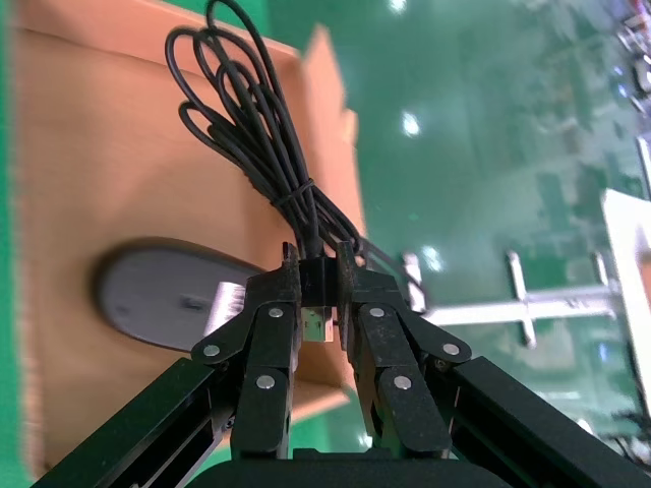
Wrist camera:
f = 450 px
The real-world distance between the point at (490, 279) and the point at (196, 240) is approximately 1972 mm.
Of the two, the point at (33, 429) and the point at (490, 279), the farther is the point at (490, 279).
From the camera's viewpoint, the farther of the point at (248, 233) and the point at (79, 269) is the point at (248, 233).
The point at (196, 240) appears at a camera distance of 292 mm.
